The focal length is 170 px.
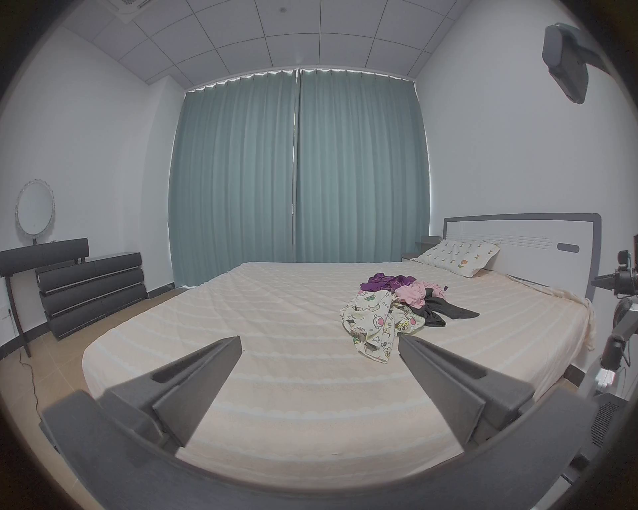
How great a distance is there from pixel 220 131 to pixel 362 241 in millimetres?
2214

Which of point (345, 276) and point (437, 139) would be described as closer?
point (345, 276)

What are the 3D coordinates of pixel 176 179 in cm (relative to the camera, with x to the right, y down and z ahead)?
(-184.0, -98.6, 173.2)

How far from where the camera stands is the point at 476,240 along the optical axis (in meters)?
1.134

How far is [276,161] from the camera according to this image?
1.751m

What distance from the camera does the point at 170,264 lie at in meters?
1.841

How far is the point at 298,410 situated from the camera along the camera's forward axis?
22.4 centimetres

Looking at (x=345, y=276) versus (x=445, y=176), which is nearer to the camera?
(x=345, y=276)

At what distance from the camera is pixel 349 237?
1.888m

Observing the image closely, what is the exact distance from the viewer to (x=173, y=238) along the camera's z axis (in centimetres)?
183.7

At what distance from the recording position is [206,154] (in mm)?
1710

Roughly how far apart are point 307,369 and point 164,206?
99.32 inches

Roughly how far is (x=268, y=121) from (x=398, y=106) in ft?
5.470

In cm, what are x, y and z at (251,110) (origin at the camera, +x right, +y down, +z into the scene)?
(-82.3, -177.7, 164.6)

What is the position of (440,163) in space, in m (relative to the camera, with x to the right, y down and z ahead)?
(1.374, -1.030, 1.553)

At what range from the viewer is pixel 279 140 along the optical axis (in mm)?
1715

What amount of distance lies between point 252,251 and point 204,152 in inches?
55.42

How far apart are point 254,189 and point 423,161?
6.765 feet

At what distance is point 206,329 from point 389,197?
79.61 inches

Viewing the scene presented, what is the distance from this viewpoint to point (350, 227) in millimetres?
1873

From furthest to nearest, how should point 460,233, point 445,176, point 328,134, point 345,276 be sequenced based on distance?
point 328,134 > point 445,176 > point 460,233 > point 345,276

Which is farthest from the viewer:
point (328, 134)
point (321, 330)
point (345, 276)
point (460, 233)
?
point (328, 134)

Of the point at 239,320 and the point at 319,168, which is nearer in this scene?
the point at 239,320
